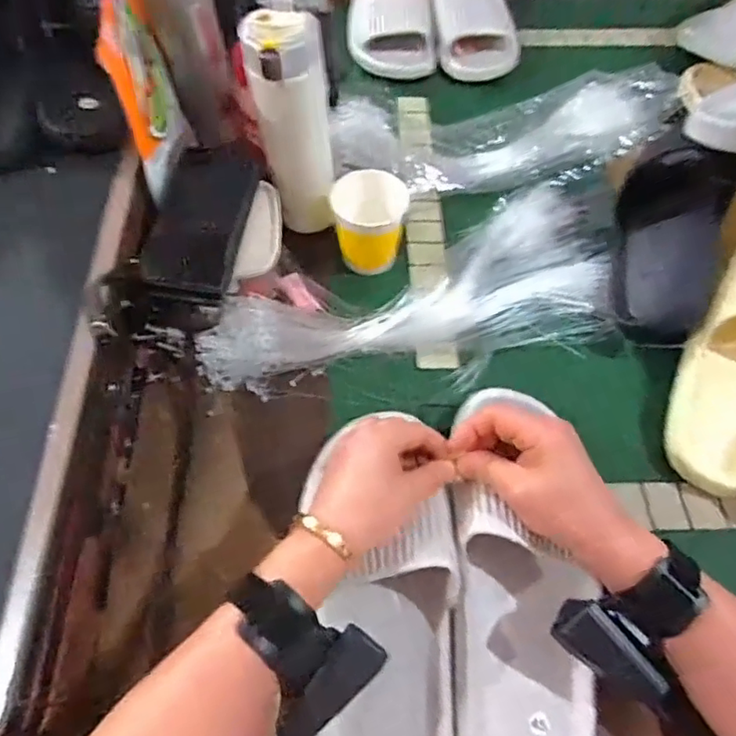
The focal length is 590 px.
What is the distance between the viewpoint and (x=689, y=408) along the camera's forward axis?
509 millimetres

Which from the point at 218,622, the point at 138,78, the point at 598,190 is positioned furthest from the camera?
the point at 598,190

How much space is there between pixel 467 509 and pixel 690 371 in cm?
24.6

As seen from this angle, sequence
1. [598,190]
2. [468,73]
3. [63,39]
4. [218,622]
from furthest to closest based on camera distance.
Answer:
1. [468,73]
2. [598,190]
3. [63,39]
4. [218,622]

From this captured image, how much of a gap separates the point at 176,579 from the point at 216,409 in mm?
140

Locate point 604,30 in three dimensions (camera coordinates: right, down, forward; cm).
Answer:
(34.2, -48.9, 83.6)

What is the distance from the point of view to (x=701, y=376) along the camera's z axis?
509mm

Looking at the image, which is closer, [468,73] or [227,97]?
[227,97]

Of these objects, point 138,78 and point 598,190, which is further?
point 598,190

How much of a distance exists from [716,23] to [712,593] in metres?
0.681

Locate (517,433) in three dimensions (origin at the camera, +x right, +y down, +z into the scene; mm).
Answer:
(103, 45, 409)

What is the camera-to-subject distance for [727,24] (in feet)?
2.239

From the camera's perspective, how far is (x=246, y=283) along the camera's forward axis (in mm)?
567

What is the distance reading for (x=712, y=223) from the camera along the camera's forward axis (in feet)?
1.676

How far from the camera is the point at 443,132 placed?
0.729 m

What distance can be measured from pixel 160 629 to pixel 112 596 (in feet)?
0.148

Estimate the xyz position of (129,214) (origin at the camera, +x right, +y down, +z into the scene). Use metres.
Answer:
(-0.204, -0.132, 0.505)

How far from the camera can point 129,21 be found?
1.616 ft

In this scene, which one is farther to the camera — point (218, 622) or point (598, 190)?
point (598, 190)

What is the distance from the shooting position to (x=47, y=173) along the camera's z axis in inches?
20.12

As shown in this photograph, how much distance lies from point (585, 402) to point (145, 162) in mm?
446

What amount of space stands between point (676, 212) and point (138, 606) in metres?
0.569

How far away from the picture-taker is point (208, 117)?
2.031ft
